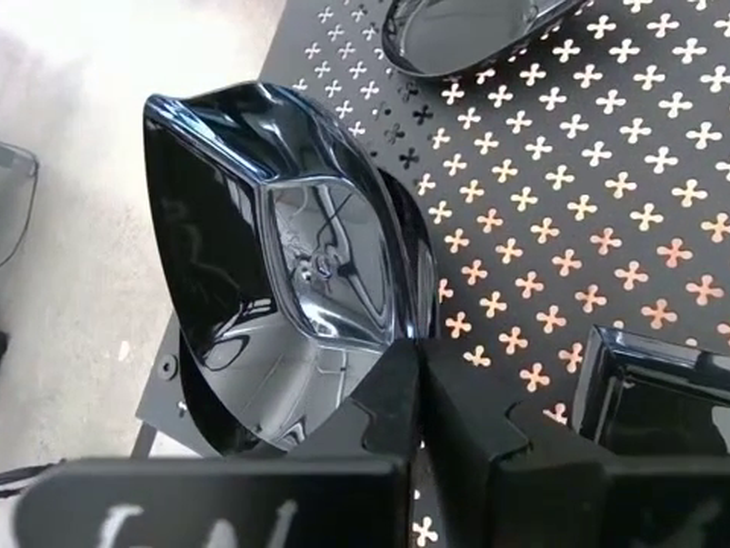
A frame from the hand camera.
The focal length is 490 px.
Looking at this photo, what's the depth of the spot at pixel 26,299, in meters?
1.953 meters.
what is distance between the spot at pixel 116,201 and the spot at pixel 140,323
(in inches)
20.6 inches.
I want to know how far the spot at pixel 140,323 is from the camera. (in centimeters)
163.5 centimeters.
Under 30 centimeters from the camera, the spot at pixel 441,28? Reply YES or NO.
YES.
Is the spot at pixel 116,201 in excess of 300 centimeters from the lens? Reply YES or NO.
NO.
